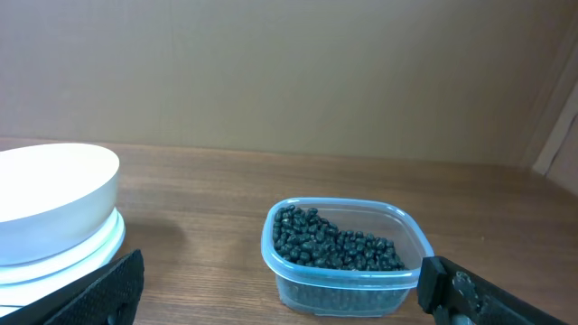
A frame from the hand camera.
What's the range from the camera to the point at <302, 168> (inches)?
About 22.7 inches
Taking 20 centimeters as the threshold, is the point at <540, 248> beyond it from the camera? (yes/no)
Yes
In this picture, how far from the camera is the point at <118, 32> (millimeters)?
About 540 millimeters
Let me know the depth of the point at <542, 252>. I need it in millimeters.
About 391 millimeters
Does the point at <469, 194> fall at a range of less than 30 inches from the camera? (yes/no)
Yes
